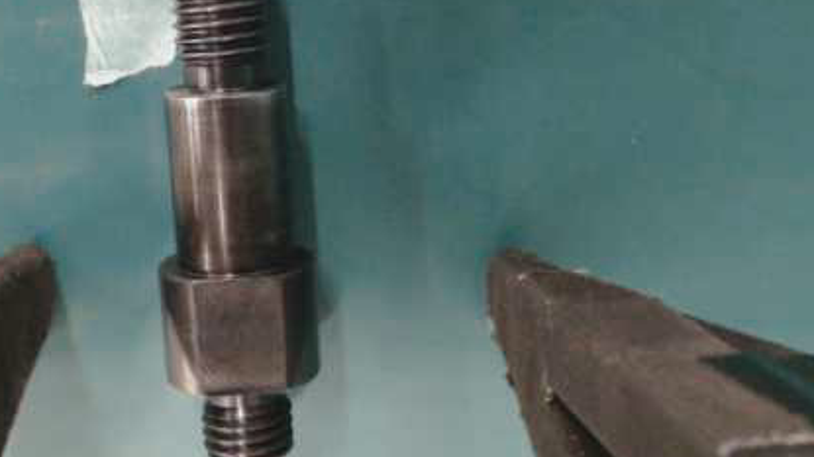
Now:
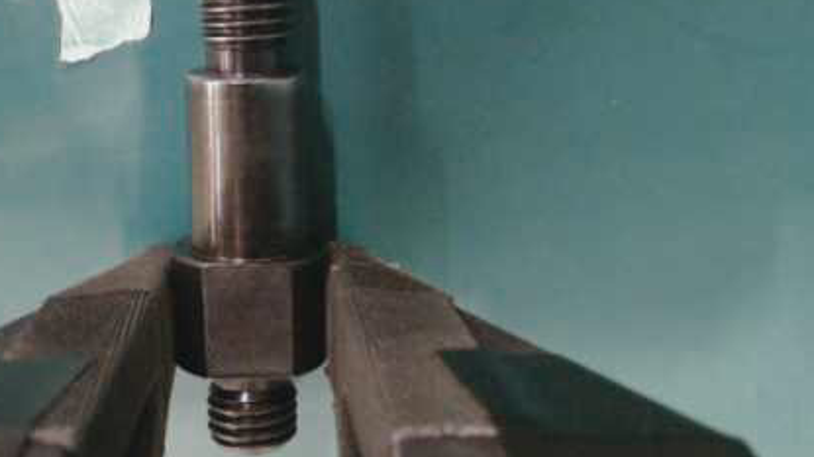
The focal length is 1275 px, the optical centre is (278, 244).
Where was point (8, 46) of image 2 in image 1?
[32, 68]
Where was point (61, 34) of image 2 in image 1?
[86, 58]
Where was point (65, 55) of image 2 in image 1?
[90, 79]
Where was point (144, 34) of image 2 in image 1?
[168, 60]
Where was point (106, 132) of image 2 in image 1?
[126, 158]
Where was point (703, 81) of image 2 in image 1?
[721, 126]
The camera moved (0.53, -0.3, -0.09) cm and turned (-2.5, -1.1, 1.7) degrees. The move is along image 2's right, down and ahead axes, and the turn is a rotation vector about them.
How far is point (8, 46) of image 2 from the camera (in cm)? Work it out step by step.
Same point in image 1: (32, 68)
Lens distortion: small
With the camera's turn undone = (32, 68) rotated by (2.5, 1.1, -1.7) degrees = (50, 19)
Shift in x = 50 - 8 = 42 px
Pixels from centre = 50 - 278 = -228 px
Depth = (focal length * move right - pixels from centre * move ahead) / shift = (1275 * 0.53 - (-228) * (-0.09)) / 42 = (675.75 - 20.52) / 42 = 655.23 / 42 = 15.6 cm
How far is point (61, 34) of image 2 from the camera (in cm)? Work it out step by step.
Same point in image 1: (86, 58)
Lens distortion: small
With the camera's turn undone = (86, 58) rotated by (2.5, 1.1, -1.7) degrees = (103, 7)
Shift in x = 103 - 61 = 42 px
Pixels from centre = 103 - 278 = -175 px
Depth = (focal length * move right - pixels from centre * move ahead) / shift = (1275 * 0.53 - (-175) * (-0.09)) / 42 = (675.75 - 15.75) / 42 = 660 / 42 = 15.7 cm
